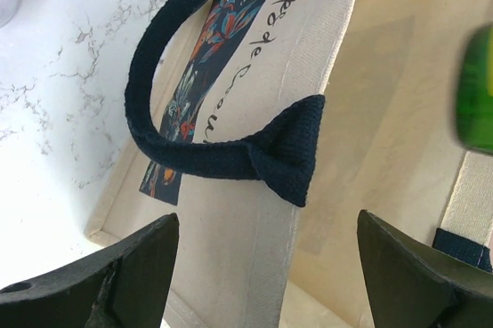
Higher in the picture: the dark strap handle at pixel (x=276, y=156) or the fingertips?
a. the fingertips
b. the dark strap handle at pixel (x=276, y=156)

b. the dark strap handle at pixel (x=276, y=156)

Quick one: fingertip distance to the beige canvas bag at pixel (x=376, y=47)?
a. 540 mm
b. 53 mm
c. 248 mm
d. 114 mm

c. 248 mm

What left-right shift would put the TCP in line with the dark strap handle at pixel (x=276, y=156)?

Right 4 mm

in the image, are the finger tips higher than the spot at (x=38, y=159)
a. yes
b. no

b. no

